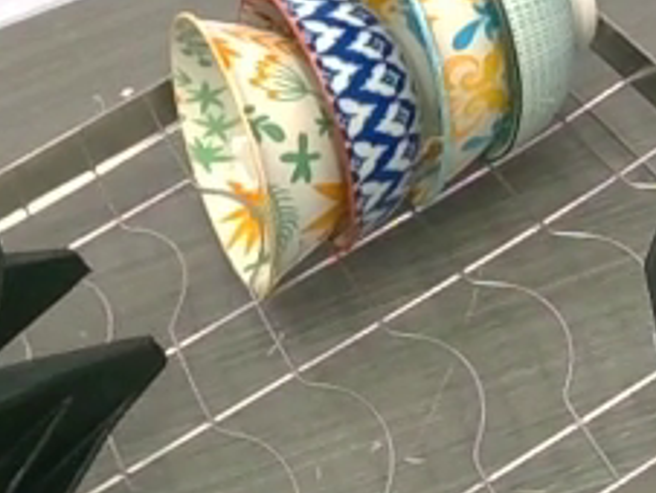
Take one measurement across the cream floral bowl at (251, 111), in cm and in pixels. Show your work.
Real size ≈ 9.8 cm
Opposite edges: (231, 24), (289, 269)
Size in pixels = √((289 - 231)² + (269 - 24)²) = 252 px
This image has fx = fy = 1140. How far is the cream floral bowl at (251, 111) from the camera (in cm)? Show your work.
Distance from the camera = focal length × real size / size in pixels = 1140 × 9.8 / 252 = 44.3 cm
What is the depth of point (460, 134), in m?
0.45
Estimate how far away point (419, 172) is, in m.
0.46
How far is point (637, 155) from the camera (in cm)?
52.2
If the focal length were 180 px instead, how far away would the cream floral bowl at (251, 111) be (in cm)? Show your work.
Distance from the camera = focal length × real size / size in pixels = 180 × 9.8 / 252 = 7.0 cm
